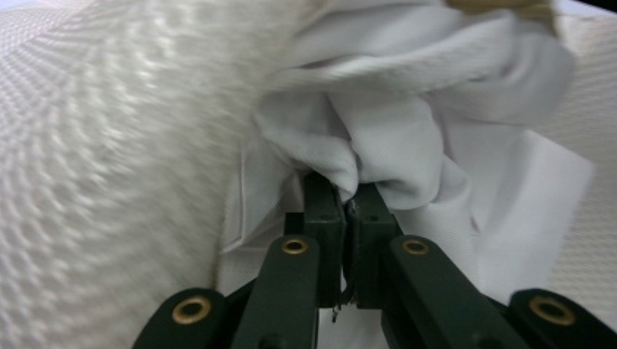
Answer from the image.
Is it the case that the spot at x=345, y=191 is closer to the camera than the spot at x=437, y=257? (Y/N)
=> N
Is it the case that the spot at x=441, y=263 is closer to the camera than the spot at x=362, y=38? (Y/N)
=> Y
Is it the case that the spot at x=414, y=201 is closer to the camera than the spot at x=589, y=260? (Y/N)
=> Y
